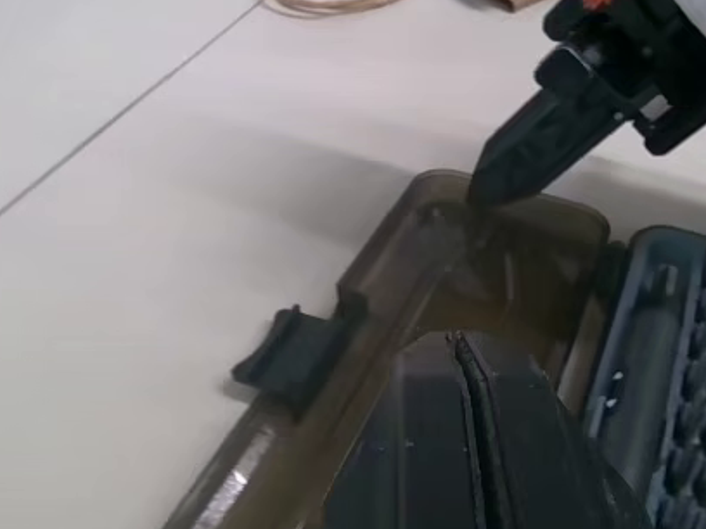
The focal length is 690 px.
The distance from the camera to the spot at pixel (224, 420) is 22 centimetres.
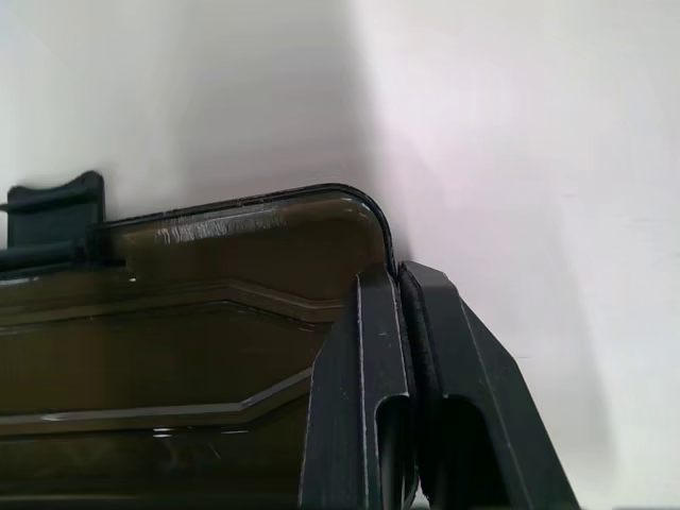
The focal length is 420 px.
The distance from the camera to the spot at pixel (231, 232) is 10 centimetres.
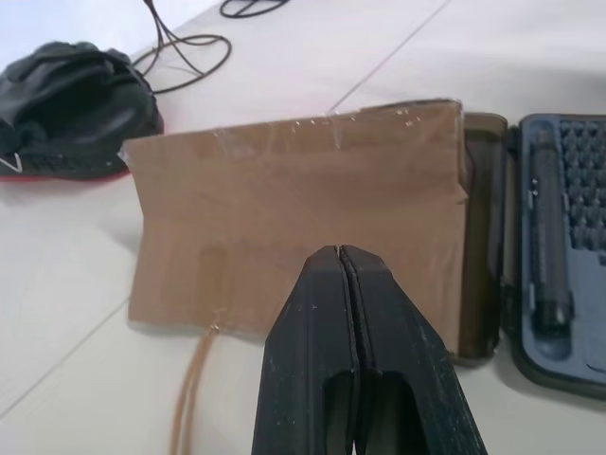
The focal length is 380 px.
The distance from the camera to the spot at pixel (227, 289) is 24 centimetres.
